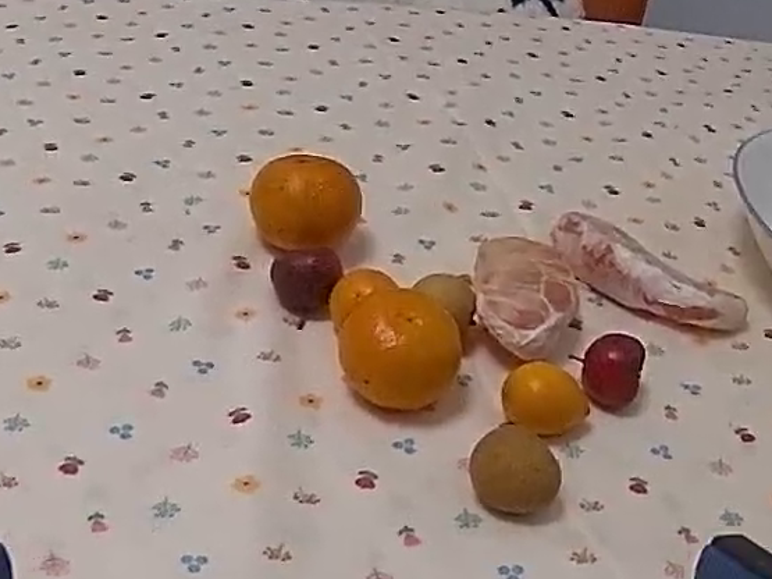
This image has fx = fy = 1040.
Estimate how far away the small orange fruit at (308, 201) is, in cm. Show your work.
Physical size ≈ 4.3 cm
Edges: (249, 201), (362, 201)
Size in the image = 362 - 249 = 113 px
Distance = focal length × physical size / size in the image = 1040 × 4.3 / 113 = 39.6 cm
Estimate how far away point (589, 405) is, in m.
0.357
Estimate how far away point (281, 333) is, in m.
0.367
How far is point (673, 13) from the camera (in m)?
1.917
